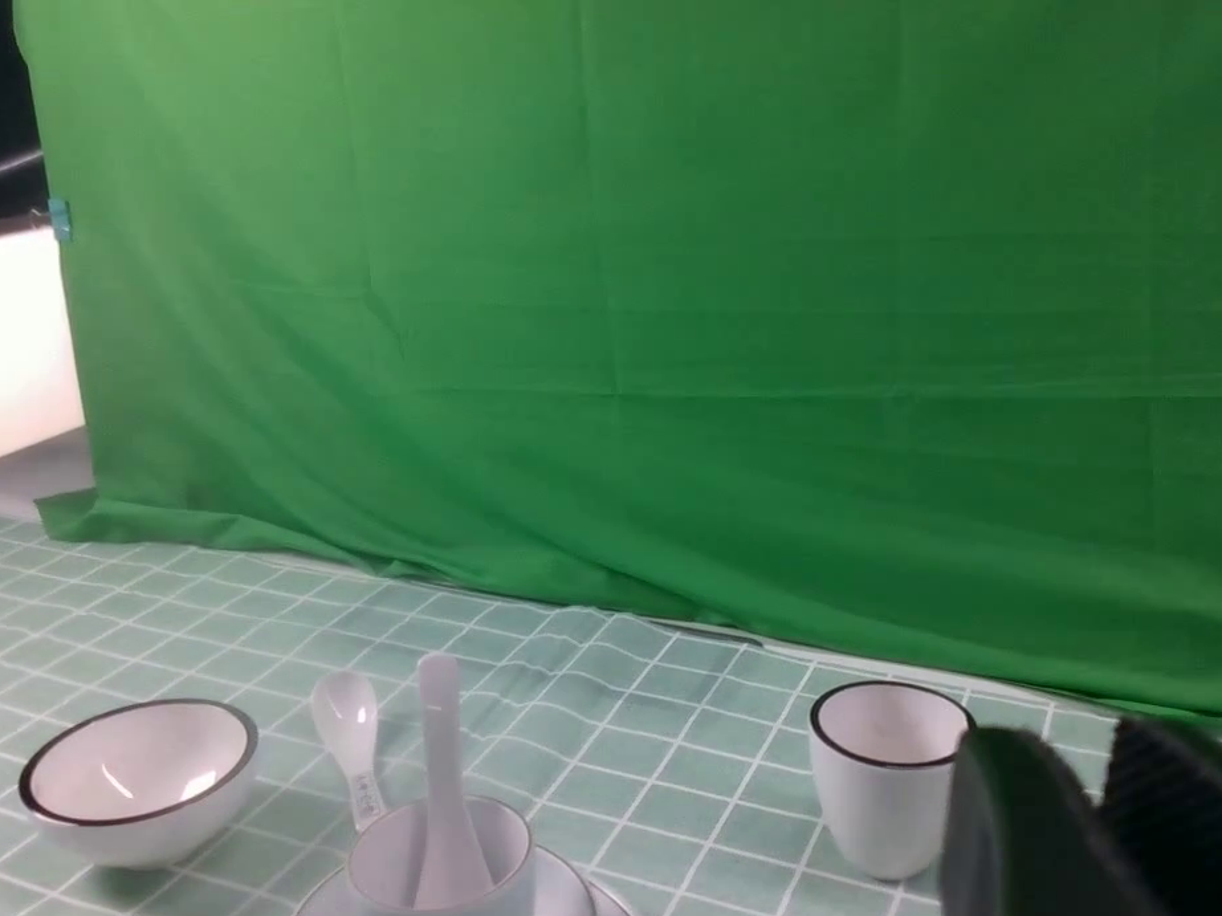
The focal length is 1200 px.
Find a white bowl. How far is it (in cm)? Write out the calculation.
Pixel: (137, 784)
Edges: (19, 783), (253, 783)
Span in the image = 253 − 19 = 234 px
Actual span ≈ 11.3 cm
Depth = focal length × actual span ÷ span in the image = 1200 × 11.3 ÷ 234 = 57.9 cm
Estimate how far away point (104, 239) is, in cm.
98.9
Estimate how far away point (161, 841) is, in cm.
56.9
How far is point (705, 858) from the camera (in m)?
0.600
